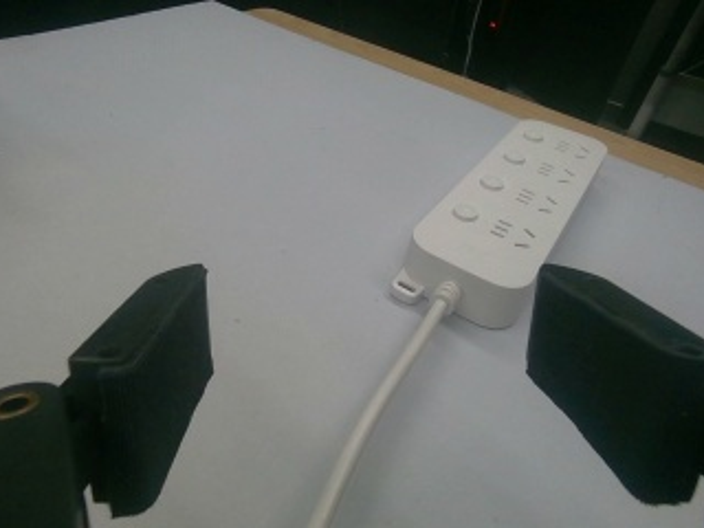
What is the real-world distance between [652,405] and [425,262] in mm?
182

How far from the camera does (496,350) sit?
246 mm

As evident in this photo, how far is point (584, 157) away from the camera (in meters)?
0.346

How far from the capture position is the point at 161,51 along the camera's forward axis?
19.78 inches

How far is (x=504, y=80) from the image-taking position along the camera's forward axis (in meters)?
1.940

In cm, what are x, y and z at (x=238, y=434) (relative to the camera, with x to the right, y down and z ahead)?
(-4.7, 7.1, 19.6)

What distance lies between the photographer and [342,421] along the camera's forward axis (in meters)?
0.207

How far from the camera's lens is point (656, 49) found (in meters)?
1.536

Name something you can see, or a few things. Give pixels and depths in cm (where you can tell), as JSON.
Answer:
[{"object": "cord", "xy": [383, 401]}, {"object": "power strip", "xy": [513, 221], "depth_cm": 27.9}]

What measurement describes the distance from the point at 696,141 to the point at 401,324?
1693 mm

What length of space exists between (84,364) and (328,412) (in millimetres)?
157

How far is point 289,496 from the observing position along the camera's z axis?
18.0cm

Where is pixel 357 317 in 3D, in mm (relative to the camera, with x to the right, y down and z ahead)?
(2, 28, 252)

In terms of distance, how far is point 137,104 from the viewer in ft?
1.330

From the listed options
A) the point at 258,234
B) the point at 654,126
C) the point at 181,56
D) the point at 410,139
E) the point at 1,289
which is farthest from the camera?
the point at 654,126

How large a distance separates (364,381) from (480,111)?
13.11 inches

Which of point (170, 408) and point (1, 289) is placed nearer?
point (170, 408)

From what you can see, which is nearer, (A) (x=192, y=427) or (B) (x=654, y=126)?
(A) (x=192, y=427)
